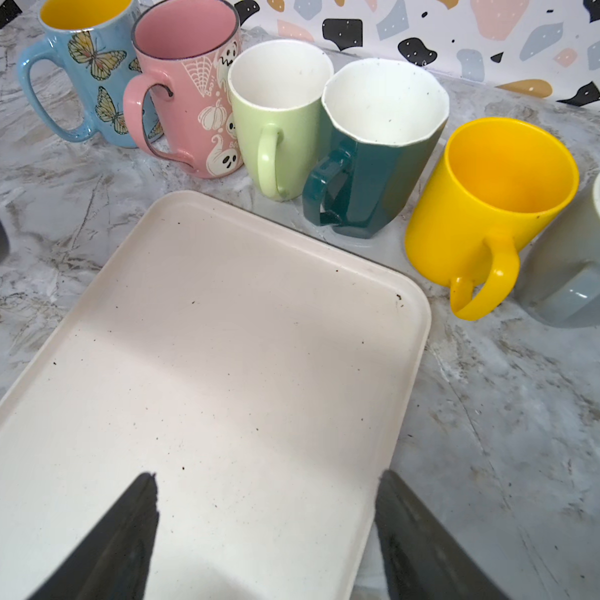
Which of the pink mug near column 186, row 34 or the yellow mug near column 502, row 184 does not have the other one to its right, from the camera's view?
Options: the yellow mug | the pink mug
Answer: the yellow mug
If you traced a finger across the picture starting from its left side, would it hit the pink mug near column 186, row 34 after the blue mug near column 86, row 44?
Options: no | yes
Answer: yes
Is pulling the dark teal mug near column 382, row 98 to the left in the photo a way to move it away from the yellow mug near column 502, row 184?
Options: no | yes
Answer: yes
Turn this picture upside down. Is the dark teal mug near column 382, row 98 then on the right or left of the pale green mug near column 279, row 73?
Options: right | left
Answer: left
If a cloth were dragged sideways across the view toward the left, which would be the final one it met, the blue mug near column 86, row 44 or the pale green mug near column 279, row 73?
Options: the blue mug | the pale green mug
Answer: the blue mug
